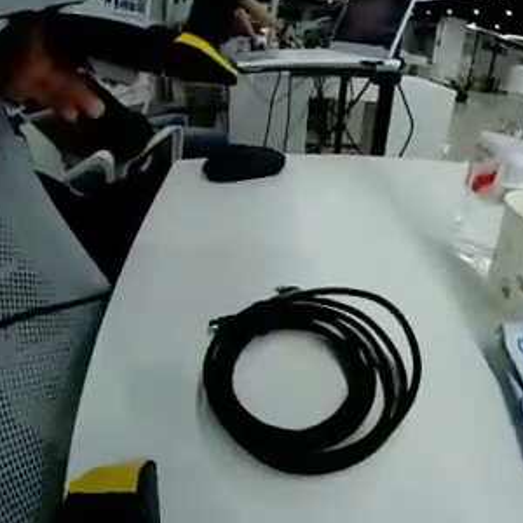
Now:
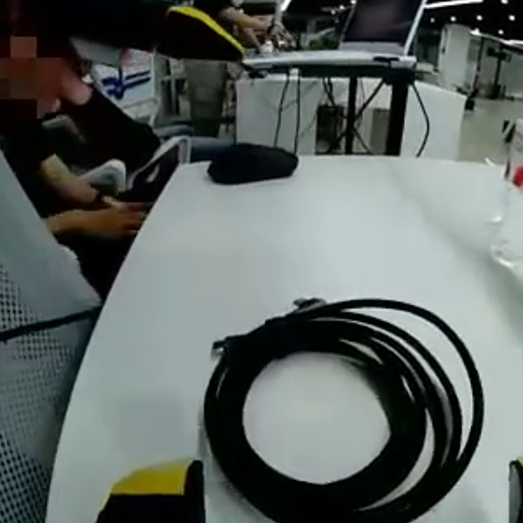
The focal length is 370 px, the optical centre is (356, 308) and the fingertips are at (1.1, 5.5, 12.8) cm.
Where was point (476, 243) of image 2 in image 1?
[441, 239]
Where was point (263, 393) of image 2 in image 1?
[249, 361]
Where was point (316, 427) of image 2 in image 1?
[291, 388]
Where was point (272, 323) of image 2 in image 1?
[258, 305]
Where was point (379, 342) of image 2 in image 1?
[343, 323]
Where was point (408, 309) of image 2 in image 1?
[369, 297]
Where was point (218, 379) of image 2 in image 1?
[213, 350]
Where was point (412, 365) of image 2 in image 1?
[368, 341]
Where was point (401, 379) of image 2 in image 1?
[359, 351]
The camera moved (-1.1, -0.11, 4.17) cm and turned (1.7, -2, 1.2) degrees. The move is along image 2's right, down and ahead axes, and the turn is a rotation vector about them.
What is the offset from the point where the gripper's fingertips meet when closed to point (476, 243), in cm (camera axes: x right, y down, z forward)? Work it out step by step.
Match in image 1: (441, 239)
Lens distortion: too large to triangulate
Depth by eye ≈ 29.9 cm
Right of the camera ≈ 10.2 cm
Down from the camera ≈ -5.5 cm
Offset = (right, down, depth) − fingertips = (10.2, -5.5, 29.9) − (1.1, 5.5, 12.8) = (9.1, -11.0, 17.1) cm
Between the fingers? no
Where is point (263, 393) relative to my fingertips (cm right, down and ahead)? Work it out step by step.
Match in image 1: (249, 361)
Lens distortion: small
With the camera's turn undone = (249, 361) rotated by (-1.7, 2, -1.2) degrees = (264, 374)
Shift in y = 374 − 393 = -19 px
Pixels from centre = 374 − 308 = 66 px
Depth = (focal length × move down − pixels from centre × move ahead) ÷ shift = (370 × (-0.11) − 66 × 4.17) ÷ (-19) = (-40.7 − 275.22) ÷ (-19) = -315.92 ÷ (-19) = 16.6 cm
Right of the camera ≈ -4.3 cm
Down from the camera ≈ 4.0 cm
Offset = (right, down, depth) − fingertips = (-4.3, 4.0, 16.6) − (1.1, 5.5, 12.8) = (-5.4, -1.5, 3.8) cm
Between the fingers? no
